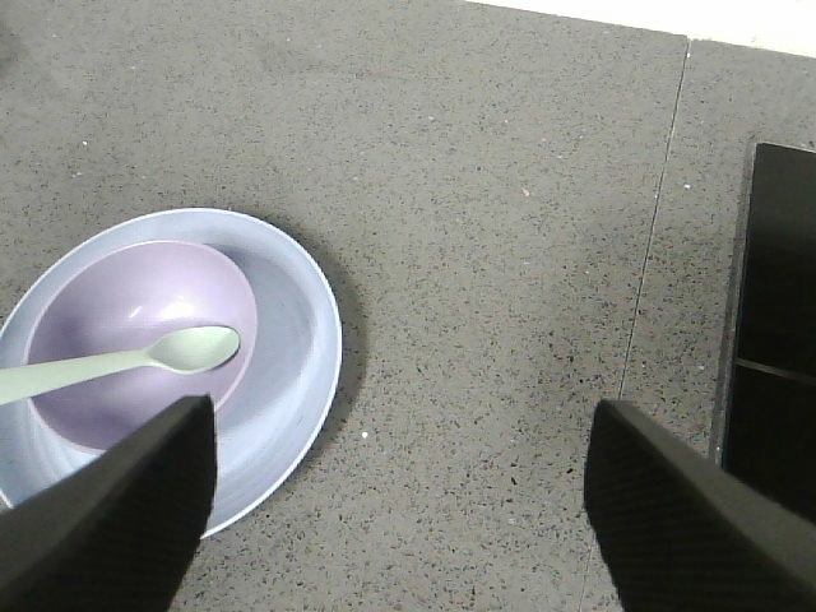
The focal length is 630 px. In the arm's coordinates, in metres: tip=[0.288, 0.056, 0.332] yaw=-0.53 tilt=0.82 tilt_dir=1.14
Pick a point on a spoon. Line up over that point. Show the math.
Spoon: pixel (194, 349)
Going straight down, the gripper lands at: (443, 541)
Gap right in the picture ≈ -0.158 m
Gap up in the picture ≈ 0.113 m
Picture right, in the arm's axes = (cos(yaw), sin(yaw)) = (cos(-0.53), sin(-0.53)) = (0.863, -0.506)
Picture up, in the arm's axes = (-sin(yaw), cos(yaw)) = (0.506, 0.863)
Move = gap right × picture right + gap up × picture up = -0.158 × (0.863, -0.506) + 0.113 × (0.506, 0.863) = (-0.079, 0.177) m
Target = tip + move = (0.288, 0.056) + (-0.079, 0.177) = (0.209, 0.233) m
Length of the move = √((-0.079)² + 0.177²) = 0.194 m
Lined up to begin with (within 0.02 m)? 0.194 ≥ 0.02, so no
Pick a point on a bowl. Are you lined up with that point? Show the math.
Bowl: pixel (148, 290)
Going straight down, the gripper lands at: (443, 541)
Gap right in the picture ≈ -0.196 m
Gap up in the picture ≈ 0.157 m
Picture right, in the arm's axes = (cos(yaw), sin(yaw)) = (cos(-0.53), sin(-0.53)) = (0.863, -0.506)
Picture up, in the arm's axes = (-sin(yaw), cos(yaw)) = (0.506, 0.863)
Move = gap right × picture right + gap up × picture up = -0.196 × (0.863, -0.506) + 0.157 × (0.506, 0.863) = (-0.090, 0.235) m
Target = tip + move = (0.288, 0.056) + (-0.090, 0.235) = (0.198, 0.291) m
Length of the move = √((-0.090)² + 0.235²) = 0.252 m
Lined up (within 0.02 m)? 0.252 ≥ 0.02, so no
